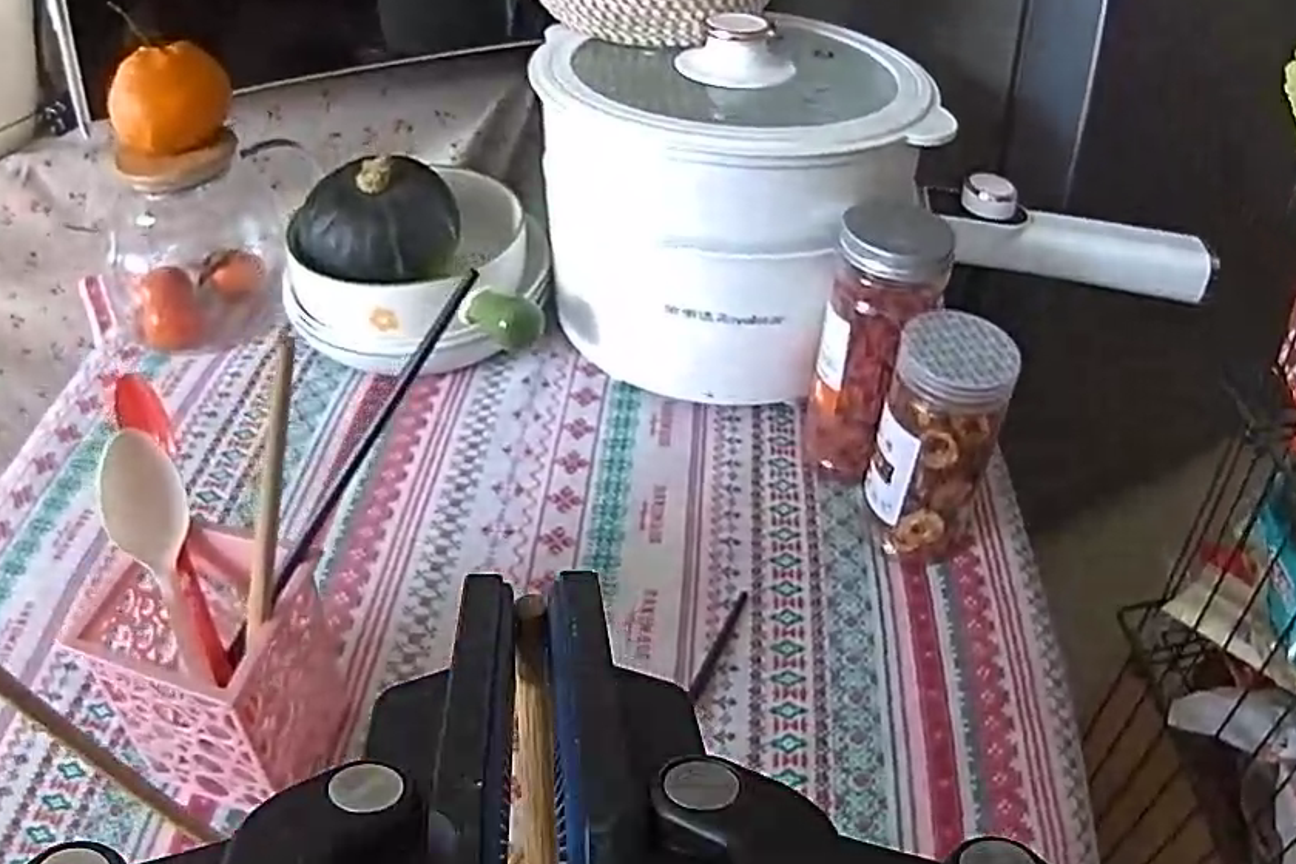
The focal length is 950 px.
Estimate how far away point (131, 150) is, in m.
0.563
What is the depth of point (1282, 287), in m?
0.801
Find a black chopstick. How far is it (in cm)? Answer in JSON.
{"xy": [465, 286], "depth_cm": 53.5}
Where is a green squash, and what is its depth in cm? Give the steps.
Pixel: (378, 216)
Opposite edges: (292, 219), (460, 219)
Apparent size = 460 - 292 = 168 px
Physical size ≈ 10.3 cm
Depth = focal length * physical size / apparent size = 950 * 10.3 / 168 = 58.2 cm
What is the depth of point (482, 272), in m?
0.542
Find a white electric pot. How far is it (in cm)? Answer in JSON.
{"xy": [704, 175], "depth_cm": 44.8}
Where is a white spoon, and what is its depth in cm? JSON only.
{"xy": [139, 482], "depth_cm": 33.4}
